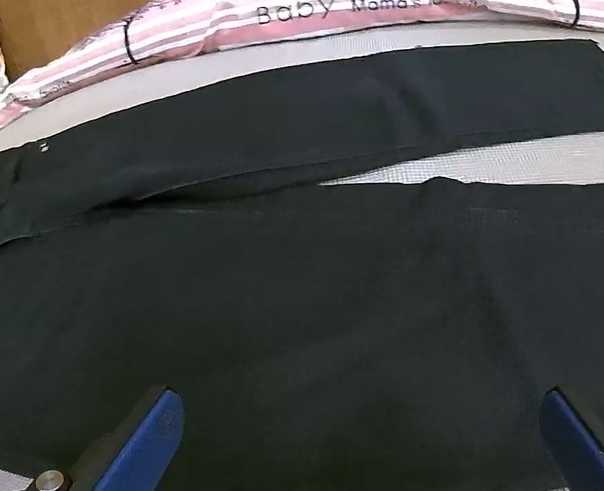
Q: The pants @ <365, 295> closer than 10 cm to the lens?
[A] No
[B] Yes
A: A
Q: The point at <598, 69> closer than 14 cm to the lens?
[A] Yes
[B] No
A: B
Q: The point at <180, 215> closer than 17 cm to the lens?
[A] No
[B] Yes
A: A
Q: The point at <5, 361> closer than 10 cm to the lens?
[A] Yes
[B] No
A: B
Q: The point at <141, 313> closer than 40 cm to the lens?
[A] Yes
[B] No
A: A
